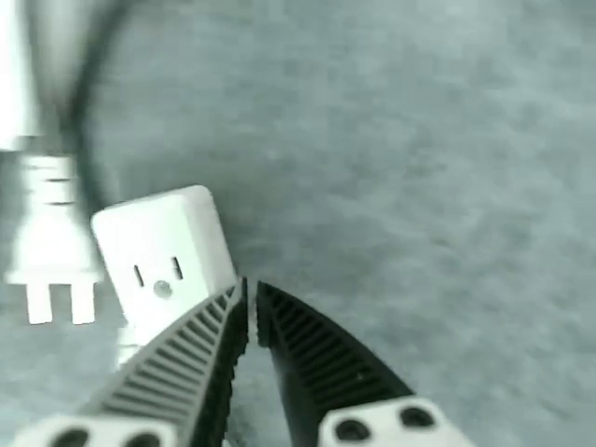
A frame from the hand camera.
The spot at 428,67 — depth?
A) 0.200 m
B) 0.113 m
B
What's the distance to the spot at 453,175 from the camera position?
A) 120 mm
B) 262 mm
A
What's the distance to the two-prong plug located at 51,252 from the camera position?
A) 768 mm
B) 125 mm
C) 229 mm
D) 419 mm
B
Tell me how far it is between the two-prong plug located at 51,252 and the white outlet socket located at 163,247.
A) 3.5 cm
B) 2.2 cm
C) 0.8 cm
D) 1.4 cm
A
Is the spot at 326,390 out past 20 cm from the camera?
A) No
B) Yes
A
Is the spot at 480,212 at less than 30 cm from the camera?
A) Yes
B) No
A
